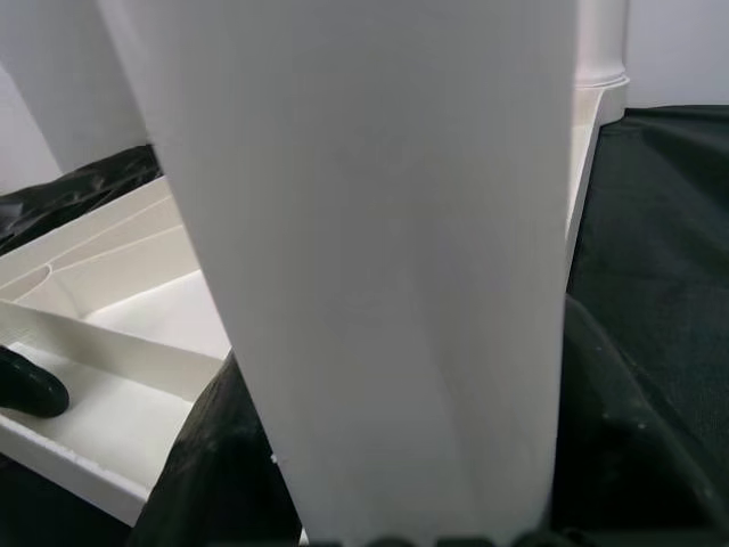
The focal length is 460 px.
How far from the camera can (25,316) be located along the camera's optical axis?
0.255 meters

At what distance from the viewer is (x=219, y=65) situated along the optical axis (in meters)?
0.046

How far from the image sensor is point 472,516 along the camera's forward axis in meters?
0.058

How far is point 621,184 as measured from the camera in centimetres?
37.7

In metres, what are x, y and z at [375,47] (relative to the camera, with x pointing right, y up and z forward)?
(0.001, 0.021, 0.044)

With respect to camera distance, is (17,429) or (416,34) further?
(17,429)

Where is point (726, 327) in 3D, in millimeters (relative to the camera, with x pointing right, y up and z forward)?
(162, -27, 206)

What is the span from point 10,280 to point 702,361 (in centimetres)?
35.5

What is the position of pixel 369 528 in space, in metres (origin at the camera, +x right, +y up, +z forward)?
(0.001, -0.034, 0.060)

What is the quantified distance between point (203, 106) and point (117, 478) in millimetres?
112

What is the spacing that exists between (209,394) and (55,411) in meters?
0.193

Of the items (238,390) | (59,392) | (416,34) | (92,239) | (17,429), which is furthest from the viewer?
(92,239)

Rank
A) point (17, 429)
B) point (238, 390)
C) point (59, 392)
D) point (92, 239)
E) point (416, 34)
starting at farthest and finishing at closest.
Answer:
point (92, 239), point (59, 392), point (17, 429), point (238, 390), point (416, 34)

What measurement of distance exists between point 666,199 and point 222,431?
1.248ft

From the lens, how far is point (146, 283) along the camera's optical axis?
0.310 metres

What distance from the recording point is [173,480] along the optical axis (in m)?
0.058

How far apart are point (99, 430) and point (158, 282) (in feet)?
0.429

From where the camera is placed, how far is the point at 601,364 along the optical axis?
63 millimetres

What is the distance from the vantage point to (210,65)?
0.046 metres

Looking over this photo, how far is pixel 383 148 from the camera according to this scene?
0.159 feet

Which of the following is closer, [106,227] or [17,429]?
[17,429]
